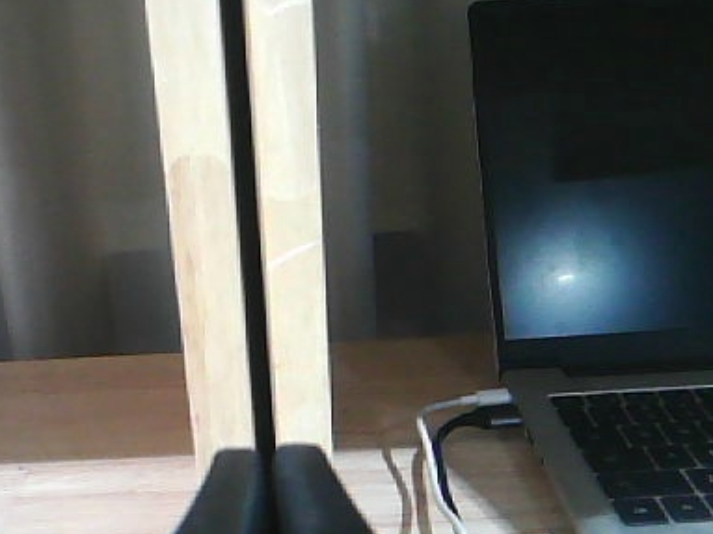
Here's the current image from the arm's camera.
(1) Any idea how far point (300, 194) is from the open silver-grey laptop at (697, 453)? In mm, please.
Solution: 328
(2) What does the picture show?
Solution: A wooden surface with two upright pale wooden pieces, a laptop with cables plugged in, and dark gripper fingers at the bottom edge.
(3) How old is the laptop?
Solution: I can't tell the laptop's age from the photo.
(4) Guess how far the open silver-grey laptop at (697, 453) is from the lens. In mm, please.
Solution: 445
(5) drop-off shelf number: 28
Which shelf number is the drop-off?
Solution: The drop-off is shelf number 28.
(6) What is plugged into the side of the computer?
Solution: A white cable and a black cable.
